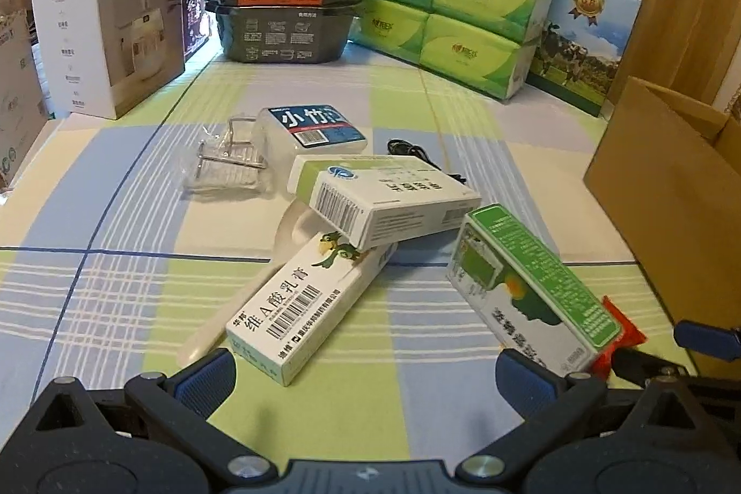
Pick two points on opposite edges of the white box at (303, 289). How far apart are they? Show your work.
Physical size ≈ 4.4 cm
Endpoints: (280, 270), (340, 319)
Size in pixels = √((340 - 280)² + (319 - 270)²) = 77 px
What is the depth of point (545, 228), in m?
0.317
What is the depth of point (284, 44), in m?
0.451
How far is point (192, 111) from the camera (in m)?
0.376
